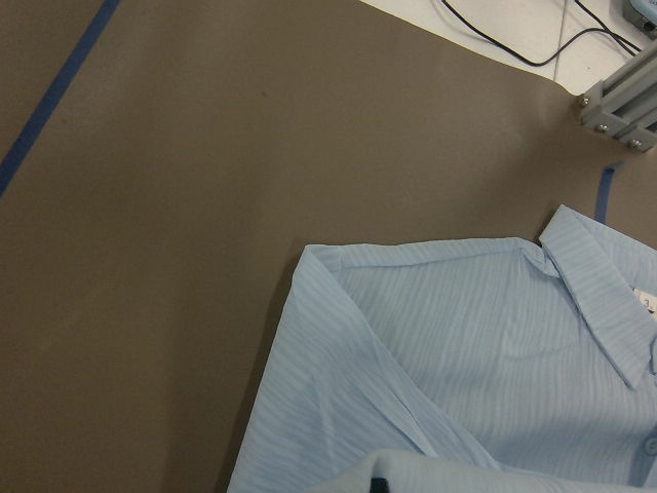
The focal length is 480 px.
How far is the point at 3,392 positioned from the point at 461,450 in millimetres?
257

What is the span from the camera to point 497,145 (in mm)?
374

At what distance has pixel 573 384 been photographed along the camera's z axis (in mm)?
325

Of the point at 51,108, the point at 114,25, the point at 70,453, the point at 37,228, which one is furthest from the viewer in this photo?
the point at 114,25

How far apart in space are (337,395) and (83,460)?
13.9 centimetres

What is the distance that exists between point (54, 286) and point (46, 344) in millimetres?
32

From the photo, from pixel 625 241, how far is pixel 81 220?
0.391 meters

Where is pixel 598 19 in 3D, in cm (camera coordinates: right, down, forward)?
(34.3, -29.3, 60.3)

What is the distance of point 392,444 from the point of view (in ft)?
0.916

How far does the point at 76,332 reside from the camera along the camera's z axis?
0.264 metres

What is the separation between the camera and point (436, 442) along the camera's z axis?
28.7 centimetres

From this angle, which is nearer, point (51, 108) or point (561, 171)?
point (51, 108)

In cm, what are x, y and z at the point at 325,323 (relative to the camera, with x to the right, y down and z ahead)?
(-0.2, 4.5, 29.4)

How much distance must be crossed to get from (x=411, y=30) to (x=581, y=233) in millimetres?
210

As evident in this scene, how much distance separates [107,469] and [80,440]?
0.069 ft

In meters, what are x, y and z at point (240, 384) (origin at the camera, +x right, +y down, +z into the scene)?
(-0.051, 0.078, 0.277)

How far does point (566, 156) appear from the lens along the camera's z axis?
387mm

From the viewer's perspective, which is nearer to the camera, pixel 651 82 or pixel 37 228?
pixel 37 228

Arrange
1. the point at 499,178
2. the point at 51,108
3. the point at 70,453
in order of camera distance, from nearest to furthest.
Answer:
1. the point at 70,453
2. the point at 51,108
3. the point at 499,178

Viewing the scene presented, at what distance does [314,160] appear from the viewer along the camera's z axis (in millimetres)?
331

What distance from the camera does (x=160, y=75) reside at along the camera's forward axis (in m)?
0.323

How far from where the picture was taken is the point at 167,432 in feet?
0.852

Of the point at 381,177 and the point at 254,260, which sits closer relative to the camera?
the point at 254,260
